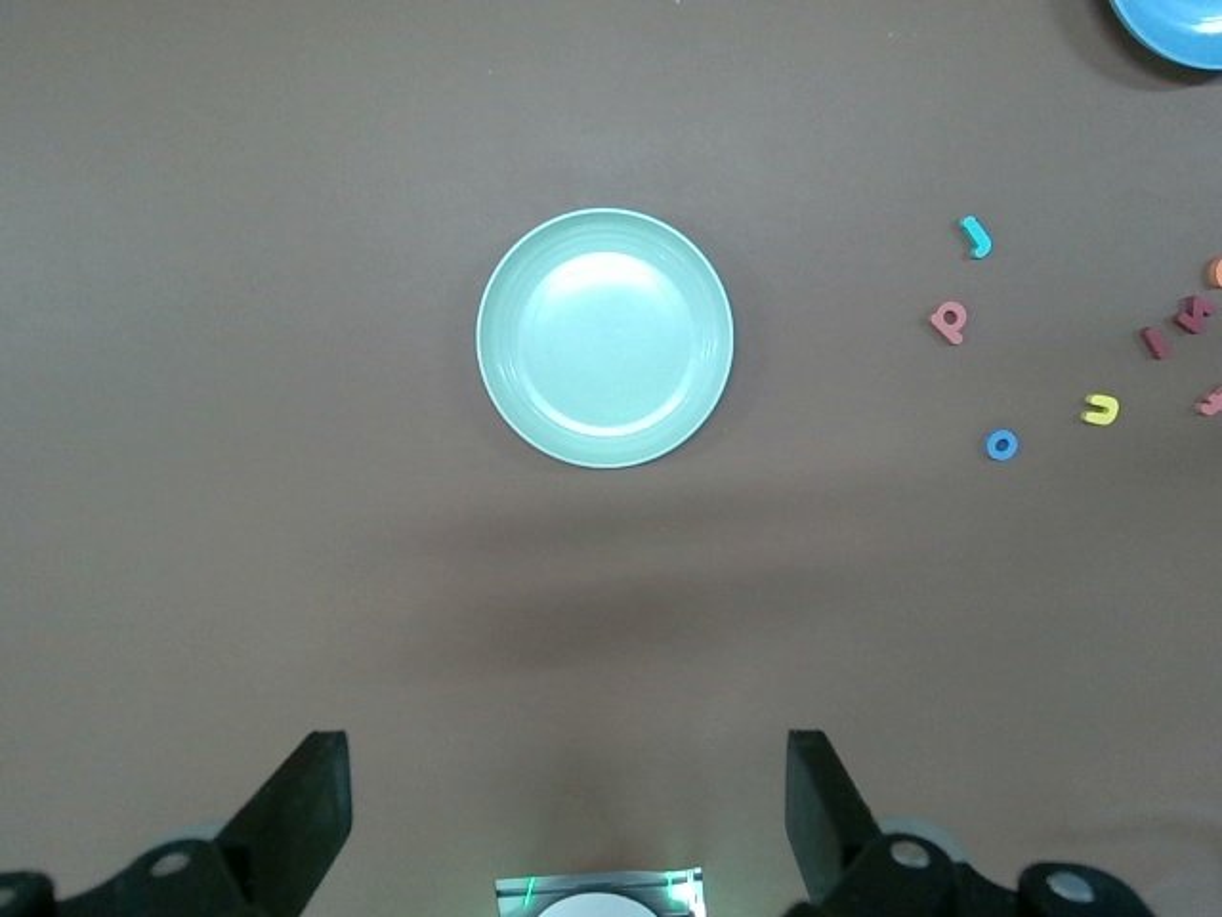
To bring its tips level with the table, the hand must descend 17.8 in.
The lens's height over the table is 23.7 in.
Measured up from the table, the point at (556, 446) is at 0.8 in.
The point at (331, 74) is 0.0 in above the table.
